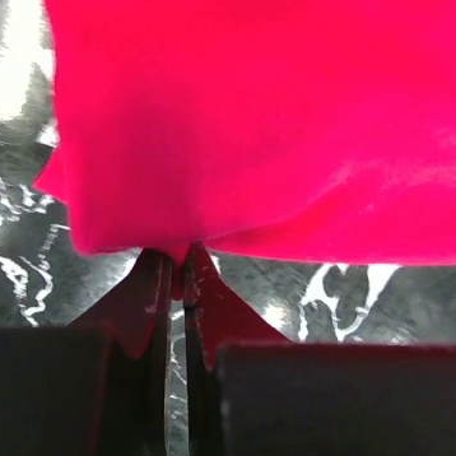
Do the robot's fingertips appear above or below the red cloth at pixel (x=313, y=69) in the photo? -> below
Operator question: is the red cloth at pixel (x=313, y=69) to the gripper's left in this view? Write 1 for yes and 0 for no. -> 0
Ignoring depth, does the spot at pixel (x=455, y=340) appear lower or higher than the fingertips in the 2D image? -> lower
